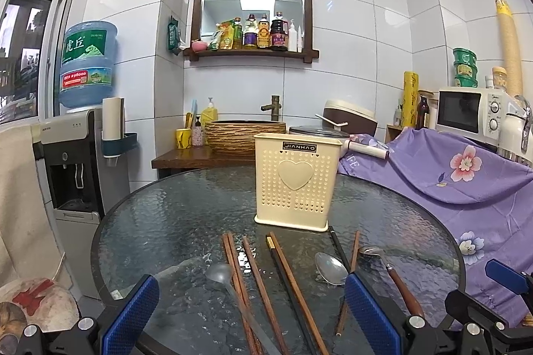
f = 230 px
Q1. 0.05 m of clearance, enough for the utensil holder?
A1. no

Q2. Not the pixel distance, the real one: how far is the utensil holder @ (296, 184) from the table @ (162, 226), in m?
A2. ~0.247 m

